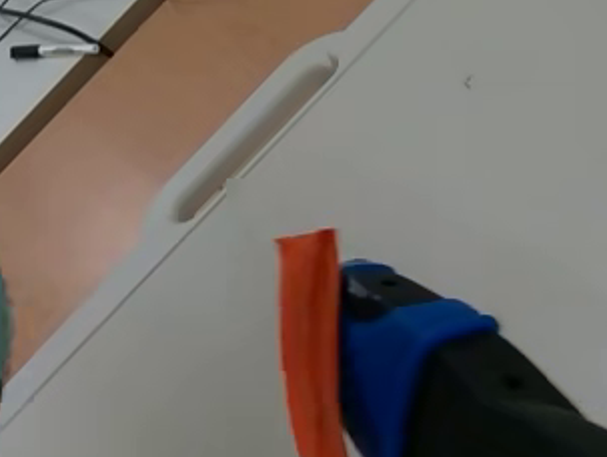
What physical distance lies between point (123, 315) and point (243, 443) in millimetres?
88

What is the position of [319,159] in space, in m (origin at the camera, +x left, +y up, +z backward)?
(-0.006, 0.029, -0.339)

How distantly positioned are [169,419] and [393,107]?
159mm

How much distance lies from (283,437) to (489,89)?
6.27 inches

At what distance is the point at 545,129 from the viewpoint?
0.992 feet

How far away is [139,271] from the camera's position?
1.137ft

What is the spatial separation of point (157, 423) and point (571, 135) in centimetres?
19.1

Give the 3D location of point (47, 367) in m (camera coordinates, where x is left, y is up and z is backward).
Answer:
(0.114, -0.062, -0.339)

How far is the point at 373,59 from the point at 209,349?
14.8cm

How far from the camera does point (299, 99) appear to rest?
0.37m

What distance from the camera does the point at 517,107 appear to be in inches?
12.31

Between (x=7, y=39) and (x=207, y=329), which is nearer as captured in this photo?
(x=207, y=329)

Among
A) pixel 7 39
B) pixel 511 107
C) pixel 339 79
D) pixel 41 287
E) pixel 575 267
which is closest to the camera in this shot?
pixel 575 267

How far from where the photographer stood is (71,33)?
862mm

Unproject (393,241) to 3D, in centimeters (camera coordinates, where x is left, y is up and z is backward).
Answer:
(-3.4, -0.5, -30.4)

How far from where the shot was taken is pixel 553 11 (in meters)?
0.33

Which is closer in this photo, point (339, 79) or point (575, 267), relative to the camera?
point (575, 267)

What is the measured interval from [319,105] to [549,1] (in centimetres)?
10.3

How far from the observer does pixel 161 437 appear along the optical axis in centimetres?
30.0

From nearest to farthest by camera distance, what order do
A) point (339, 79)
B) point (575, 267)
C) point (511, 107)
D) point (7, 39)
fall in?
1. point (575, 267)
2. point (511, 107)
3. point (339, 79)
4. point (7, 39)

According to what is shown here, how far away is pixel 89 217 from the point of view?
2.371ft

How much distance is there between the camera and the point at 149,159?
72.6cm

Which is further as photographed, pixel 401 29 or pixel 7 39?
pixel 7 39
